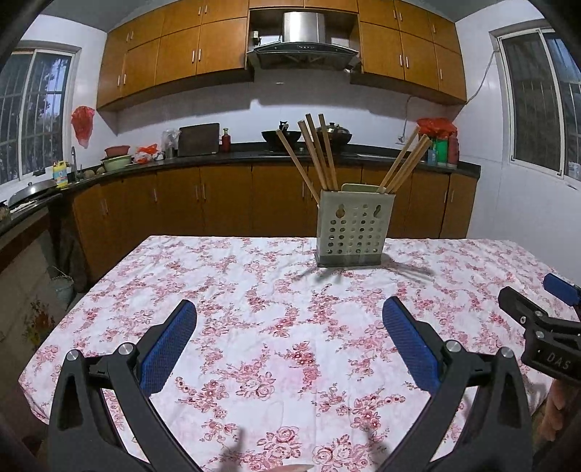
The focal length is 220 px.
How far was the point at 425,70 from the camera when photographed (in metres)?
1.250

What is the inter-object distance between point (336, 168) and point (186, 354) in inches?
55.79

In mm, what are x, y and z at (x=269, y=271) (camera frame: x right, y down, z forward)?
(-35, 63, 387)

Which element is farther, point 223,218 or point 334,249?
point 223,218

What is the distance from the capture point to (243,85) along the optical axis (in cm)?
166.6

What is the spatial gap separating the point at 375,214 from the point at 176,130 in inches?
81.35

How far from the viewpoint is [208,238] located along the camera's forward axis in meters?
0.508

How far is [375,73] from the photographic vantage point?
1.313m

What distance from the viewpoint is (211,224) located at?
5.169 feet

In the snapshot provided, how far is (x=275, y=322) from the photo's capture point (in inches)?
10.82

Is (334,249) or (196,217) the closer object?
(334,249)

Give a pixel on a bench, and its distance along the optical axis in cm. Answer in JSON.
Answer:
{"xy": [254, 291], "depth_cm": 33.5}

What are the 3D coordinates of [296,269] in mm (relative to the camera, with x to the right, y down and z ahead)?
(13, 60, 396)

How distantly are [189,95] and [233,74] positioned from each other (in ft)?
1.864

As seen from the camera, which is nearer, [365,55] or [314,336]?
[314,336]

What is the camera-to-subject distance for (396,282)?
355mm

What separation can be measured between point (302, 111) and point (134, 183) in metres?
1.550

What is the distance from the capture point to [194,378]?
0.183 meters
